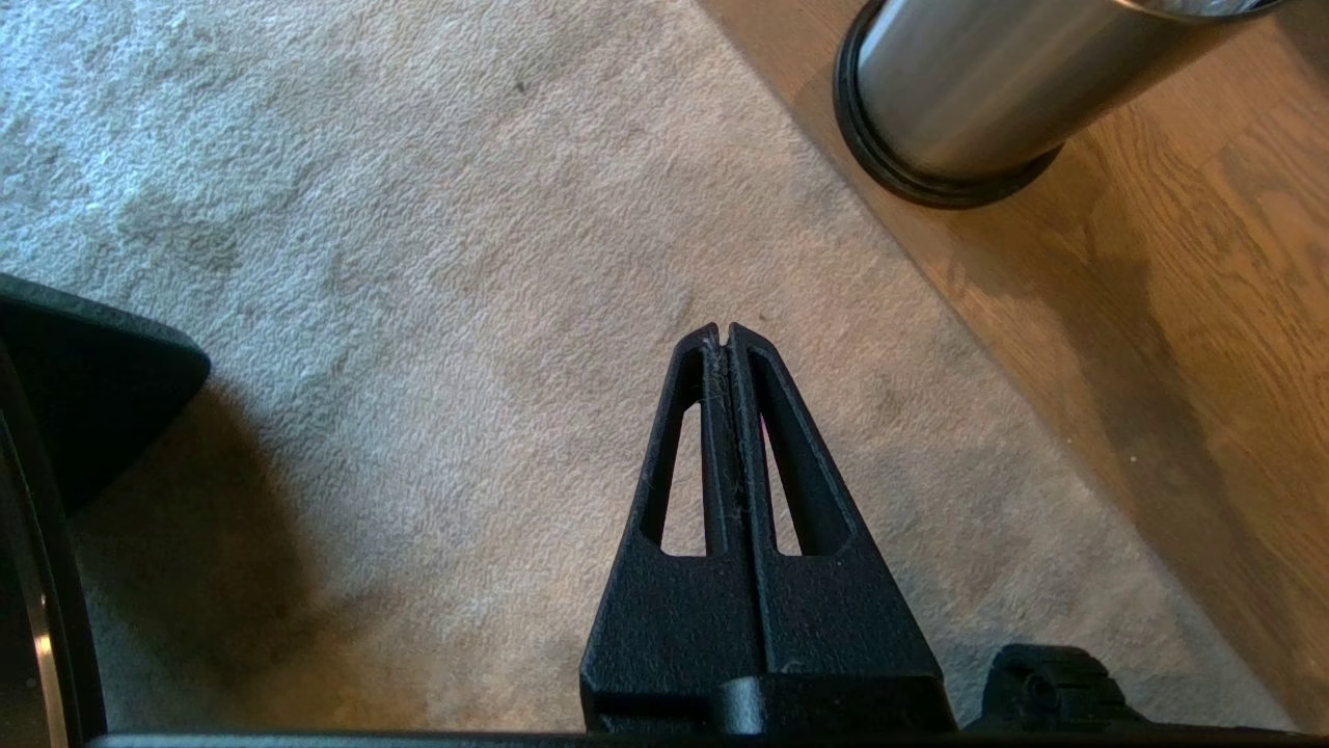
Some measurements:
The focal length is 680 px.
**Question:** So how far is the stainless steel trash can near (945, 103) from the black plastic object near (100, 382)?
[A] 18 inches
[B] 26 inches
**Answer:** B

